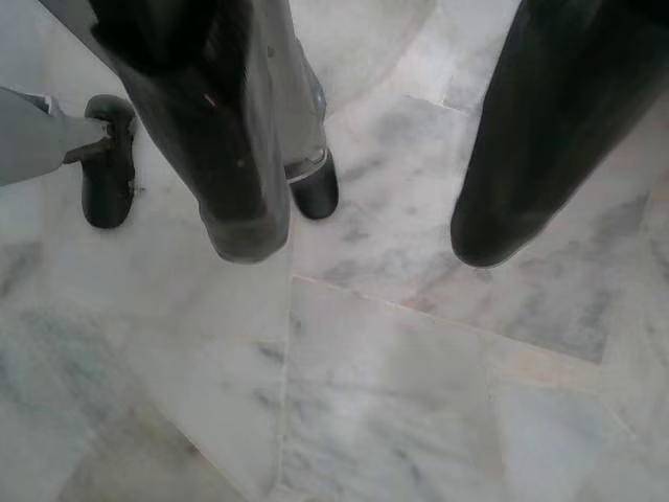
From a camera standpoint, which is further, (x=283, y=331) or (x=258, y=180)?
(x=283, y=331)

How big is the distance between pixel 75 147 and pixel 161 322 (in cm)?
26.6

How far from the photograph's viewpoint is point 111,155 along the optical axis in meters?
0.577

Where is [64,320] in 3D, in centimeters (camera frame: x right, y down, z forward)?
(-41.0, 9.7, 61.0)

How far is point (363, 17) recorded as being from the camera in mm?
611

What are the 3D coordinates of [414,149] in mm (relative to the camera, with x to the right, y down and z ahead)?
(116, -161, 617)

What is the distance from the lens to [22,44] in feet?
1.960

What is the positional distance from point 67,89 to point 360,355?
0.588 metres

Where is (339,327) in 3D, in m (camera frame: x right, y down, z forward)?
(0.002, 0.108, 0.621)

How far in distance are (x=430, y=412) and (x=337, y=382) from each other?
15.0 centimetres

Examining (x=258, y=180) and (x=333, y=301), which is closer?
(x=258, y=180)

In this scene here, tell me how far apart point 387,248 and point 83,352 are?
0.484 m

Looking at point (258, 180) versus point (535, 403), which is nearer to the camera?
point (258, 180)

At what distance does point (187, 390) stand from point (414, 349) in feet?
1.142

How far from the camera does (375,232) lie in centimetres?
61.9

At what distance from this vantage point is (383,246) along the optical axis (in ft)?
2.033

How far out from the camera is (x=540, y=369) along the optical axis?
0.630m

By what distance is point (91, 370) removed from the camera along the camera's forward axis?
24.11 inches

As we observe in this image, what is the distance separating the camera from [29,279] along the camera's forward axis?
60.6cm

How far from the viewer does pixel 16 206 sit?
602mm

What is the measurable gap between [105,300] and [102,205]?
14.2cm
